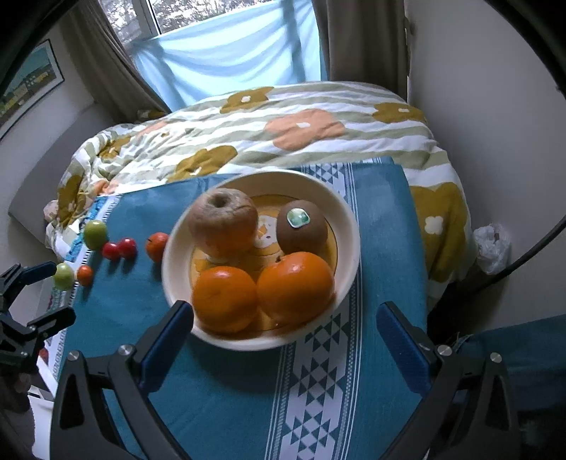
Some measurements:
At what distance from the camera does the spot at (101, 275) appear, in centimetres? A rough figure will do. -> I'd estimate 26 centimetres.
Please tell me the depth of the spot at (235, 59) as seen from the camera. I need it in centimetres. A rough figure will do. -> Maybe 103 centimetres.
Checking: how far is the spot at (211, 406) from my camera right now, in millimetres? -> Its depth is about 152 millimetres.
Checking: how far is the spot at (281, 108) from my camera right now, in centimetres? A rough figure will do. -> 80 centimetres or so.
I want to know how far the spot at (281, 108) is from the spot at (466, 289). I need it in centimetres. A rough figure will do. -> Close to 96 centimetres.
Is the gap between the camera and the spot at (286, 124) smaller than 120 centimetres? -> yes
